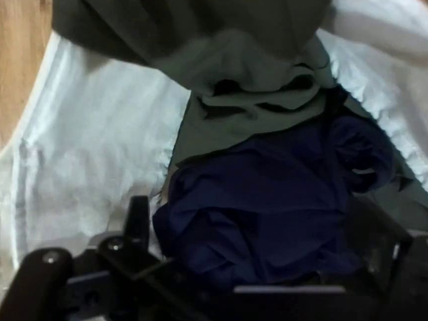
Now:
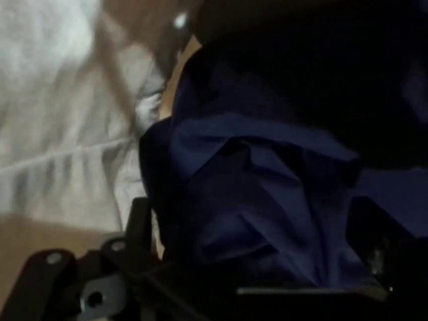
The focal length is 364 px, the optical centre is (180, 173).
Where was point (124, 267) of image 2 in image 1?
on the gripper
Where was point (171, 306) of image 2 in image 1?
on the gripper
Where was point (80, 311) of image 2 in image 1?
on the gripper
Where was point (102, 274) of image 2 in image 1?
on the gripper
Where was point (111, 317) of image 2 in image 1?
on the gripper
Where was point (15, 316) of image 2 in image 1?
on the gripper
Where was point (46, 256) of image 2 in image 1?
on the gripper
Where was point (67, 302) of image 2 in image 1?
on the gripper
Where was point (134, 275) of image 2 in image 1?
on the gripper
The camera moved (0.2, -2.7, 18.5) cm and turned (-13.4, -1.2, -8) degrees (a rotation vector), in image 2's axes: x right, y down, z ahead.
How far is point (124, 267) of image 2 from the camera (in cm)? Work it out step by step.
In image 1: it moves with the camera, so can't triangulate
Estimated depth ≈ 10.4 cm
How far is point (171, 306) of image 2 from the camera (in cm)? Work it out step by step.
In image 1: it moves with the camera, so can't triangulate
Estimated depth ≈ 8.5 cm
